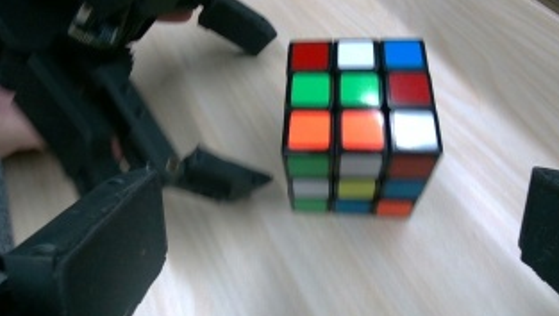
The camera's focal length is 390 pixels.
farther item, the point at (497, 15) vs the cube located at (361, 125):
point at (497, 15)
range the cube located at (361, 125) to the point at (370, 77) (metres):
0.02
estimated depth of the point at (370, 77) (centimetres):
15
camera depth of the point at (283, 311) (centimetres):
16
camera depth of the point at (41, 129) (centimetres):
14
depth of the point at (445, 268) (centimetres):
16
